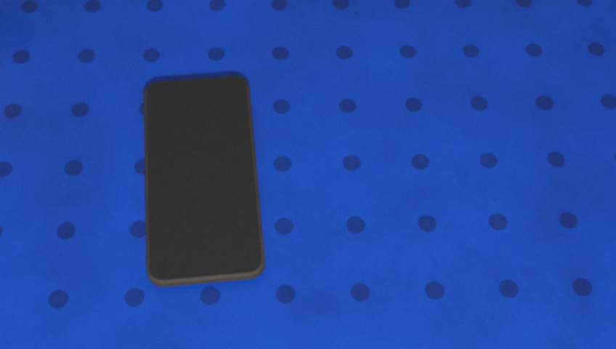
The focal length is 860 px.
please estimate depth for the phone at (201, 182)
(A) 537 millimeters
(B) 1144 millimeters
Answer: A
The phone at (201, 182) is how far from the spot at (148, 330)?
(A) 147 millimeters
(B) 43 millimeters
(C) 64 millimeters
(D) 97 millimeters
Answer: D
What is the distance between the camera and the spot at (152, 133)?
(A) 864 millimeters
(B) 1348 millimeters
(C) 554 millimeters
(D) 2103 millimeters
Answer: C
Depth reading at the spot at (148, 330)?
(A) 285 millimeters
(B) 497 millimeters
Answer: B
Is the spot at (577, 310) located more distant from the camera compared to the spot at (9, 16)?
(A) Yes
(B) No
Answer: B
